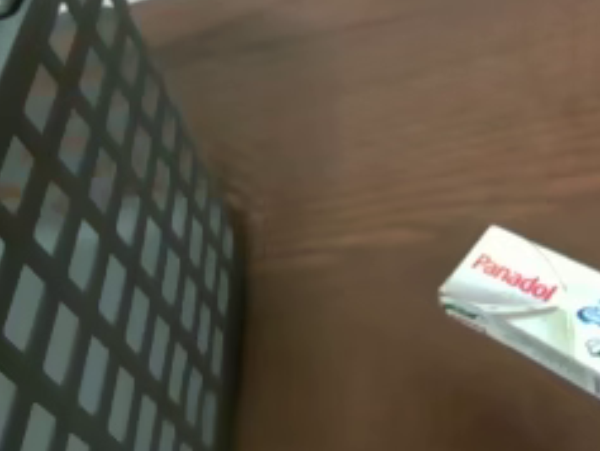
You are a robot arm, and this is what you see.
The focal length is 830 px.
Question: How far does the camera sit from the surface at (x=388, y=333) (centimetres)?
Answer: 45.6 centimetres

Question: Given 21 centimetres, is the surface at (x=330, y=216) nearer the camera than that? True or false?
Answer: false

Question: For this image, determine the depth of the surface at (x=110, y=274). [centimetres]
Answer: 32.6 centimetres

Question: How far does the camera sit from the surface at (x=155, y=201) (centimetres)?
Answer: 37.2 centimetres

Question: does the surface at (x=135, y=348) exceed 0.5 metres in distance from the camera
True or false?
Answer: false

